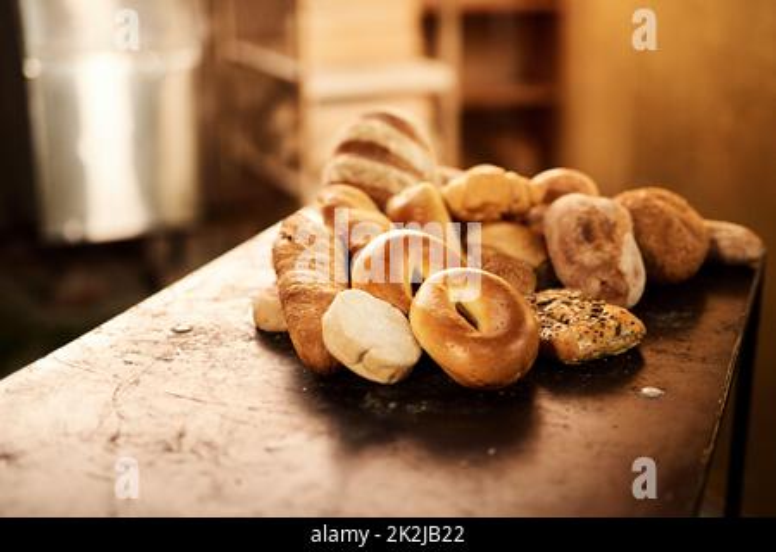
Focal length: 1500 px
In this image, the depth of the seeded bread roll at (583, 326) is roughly 1.3 meters.
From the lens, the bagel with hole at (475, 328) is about 1.3 meters away.
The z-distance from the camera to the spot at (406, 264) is 1.3 meters.
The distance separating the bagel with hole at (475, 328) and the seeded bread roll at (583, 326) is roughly 0.1 meters.
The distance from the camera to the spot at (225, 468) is 1.1 meters.
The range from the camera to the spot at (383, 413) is 1.2 meters.
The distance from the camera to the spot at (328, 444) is 1.2 meters.
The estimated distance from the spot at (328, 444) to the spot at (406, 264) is 0.2 meters.
